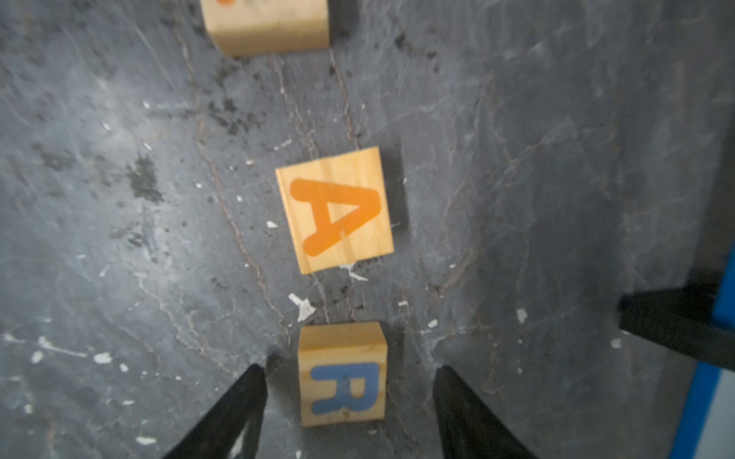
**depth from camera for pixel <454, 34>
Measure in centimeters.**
7.9 cm

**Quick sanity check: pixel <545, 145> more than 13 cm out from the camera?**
no

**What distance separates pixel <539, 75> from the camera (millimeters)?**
84 mm

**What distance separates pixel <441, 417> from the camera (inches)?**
3.5 in

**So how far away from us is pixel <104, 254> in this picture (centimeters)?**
8.3 cm

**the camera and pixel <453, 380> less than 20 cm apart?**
yes

